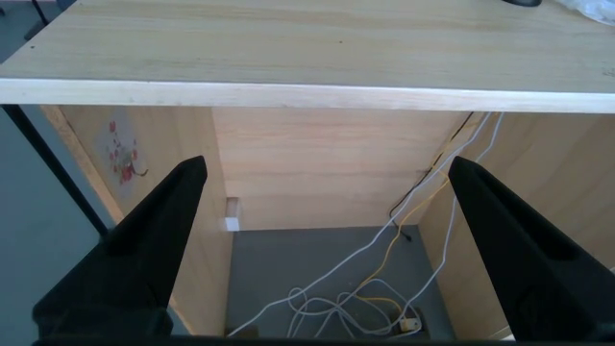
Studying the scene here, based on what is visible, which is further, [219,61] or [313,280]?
[313,280]

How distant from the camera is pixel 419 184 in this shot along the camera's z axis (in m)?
1.064

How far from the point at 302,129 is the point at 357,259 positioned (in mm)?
551

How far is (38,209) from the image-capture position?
112.5cm

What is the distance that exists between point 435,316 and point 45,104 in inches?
45.75

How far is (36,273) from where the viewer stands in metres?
1.078

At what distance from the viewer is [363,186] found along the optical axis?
3.483 ft

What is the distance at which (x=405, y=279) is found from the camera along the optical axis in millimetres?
1120

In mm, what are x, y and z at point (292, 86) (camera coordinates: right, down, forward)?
(-8, -67, 223)

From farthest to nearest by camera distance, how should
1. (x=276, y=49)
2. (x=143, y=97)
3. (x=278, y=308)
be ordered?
(x=278, y=308) → (x=276, y=49) → (x=143, y=97)

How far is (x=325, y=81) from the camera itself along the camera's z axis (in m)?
0.227

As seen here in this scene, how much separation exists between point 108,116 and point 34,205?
3.714 feet

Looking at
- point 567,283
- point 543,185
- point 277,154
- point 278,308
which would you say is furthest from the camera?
point 278,308

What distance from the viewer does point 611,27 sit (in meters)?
0.325

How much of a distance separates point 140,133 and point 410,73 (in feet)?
1.014

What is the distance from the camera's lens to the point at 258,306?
102.4 cm

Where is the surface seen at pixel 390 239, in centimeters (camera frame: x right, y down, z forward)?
(33.1, 22.6, 119.7)

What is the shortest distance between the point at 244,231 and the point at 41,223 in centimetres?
70.7

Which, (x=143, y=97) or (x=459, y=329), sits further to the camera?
(x=459, y=329)

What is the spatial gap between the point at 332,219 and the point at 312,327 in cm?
37.6

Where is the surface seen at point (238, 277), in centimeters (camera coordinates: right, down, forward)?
(-21.7, 32.7, 106.9)

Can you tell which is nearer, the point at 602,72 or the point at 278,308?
the point at 602,72

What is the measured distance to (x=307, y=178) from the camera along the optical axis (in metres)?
1.003
